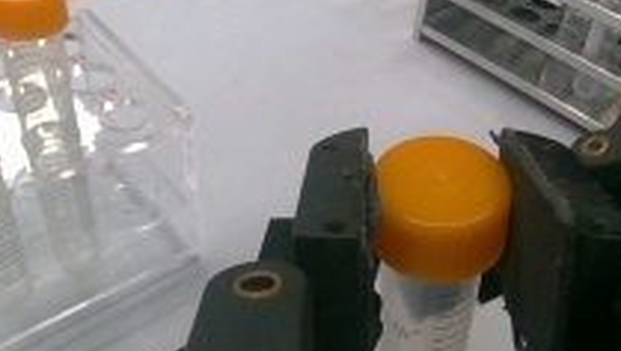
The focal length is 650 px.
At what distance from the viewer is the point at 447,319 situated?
107 millimetres

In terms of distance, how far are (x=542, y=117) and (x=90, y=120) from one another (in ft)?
0.81

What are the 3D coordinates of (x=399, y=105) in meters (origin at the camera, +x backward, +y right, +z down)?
(-0.356, 0.050, -0.039)

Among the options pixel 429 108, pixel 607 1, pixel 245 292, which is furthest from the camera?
pixel 429 108

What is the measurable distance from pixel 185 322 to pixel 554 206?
0.19 m

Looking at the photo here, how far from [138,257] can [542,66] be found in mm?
254

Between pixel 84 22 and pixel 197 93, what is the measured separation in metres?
0.10

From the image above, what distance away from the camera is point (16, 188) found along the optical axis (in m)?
0.20

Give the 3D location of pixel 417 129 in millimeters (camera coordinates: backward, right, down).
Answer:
(-341, 58, -25)

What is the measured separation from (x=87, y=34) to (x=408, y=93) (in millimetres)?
181

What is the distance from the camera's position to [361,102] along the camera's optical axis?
354 millimetres

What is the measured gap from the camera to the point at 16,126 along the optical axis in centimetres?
19.5

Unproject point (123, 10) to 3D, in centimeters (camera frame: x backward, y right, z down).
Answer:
(-40.2, -11.3, -10.1)

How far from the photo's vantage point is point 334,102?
1.155ft

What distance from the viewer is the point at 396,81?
372mm

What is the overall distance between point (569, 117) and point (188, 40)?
0.23 metres

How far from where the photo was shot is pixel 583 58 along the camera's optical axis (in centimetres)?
32.9

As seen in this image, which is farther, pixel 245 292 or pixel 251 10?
pixel 251 10

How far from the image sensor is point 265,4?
0.42m

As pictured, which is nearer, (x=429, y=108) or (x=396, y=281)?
(x=396, y=281)

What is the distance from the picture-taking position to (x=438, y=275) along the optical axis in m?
0.10

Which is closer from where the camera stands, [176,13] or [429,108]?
[429,108]

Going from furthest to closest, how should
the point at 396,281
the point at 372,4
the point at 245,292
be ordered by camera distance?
1. the point at 372,4
2. the point at 396,281
3. the point at 245,292
